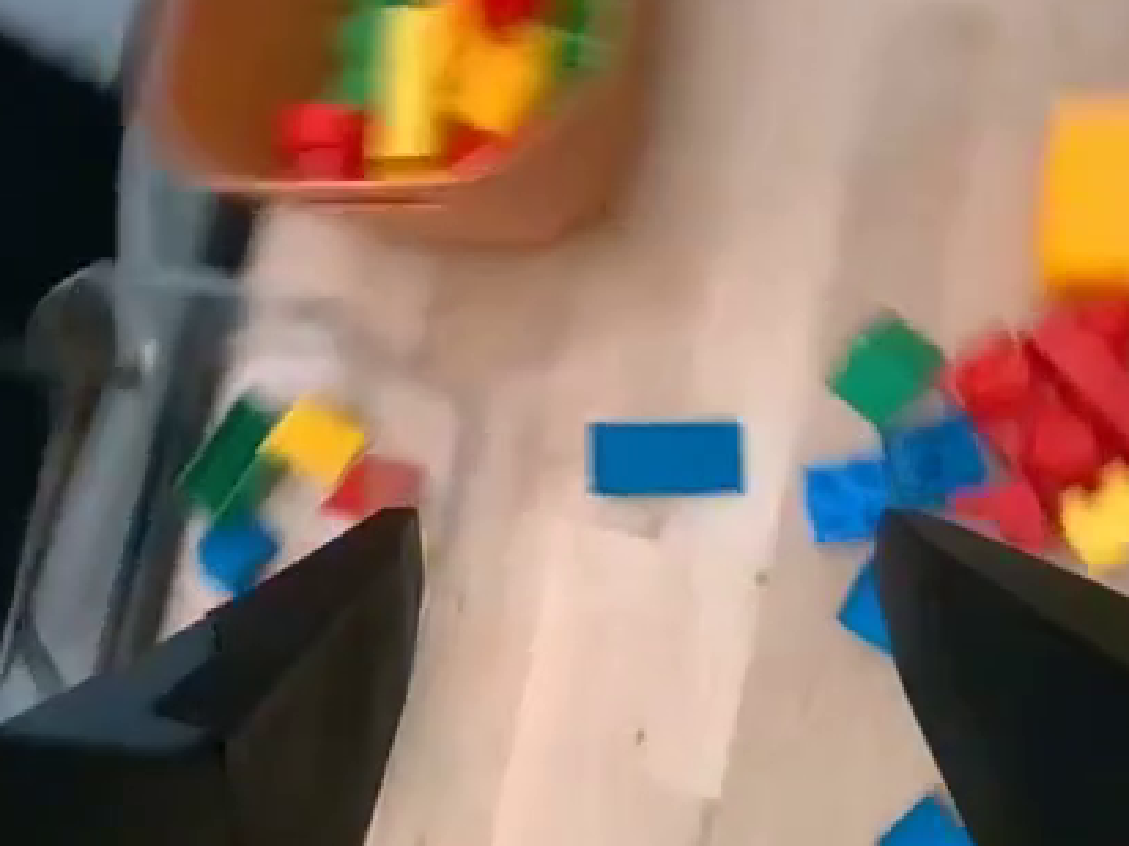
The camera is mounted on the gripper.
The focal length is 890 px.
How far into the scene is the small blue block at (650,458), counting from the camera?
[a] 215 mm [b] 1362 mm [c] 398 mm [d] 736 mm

[c] 398 mm

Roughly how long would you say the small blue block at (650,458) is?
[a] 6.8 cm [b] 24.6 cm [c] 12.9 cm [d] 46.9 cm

[a] 6.8 cm

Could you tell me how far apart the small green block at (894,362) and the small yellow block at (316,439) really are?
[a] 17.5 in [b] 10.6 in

[b] 10.6 in

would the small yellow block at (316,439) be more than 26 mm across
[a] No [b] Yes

[b] Yes

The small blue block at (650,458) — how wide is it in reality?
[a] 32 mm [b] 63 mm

[a] 32 mm

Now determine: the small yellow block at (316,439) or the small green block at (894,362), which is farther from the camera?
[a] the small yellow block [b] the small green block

[a] the small yellow block

